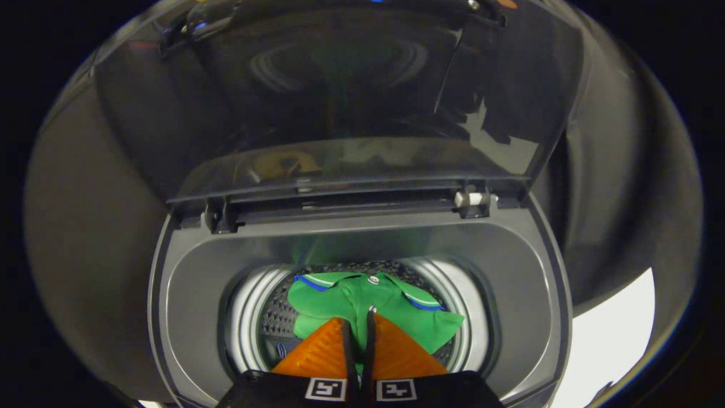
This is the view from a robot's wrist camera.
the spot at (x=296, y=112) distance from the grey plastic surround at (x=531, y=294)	247 mm.
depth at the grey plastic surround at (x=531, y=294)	152 mm.
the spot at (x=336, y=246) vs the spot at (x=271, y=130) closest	The spot at (x=271, y=130).
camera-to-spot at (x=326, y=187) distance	186 mm.
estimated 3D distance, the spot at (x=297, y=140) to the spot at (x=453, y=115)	107 mm.
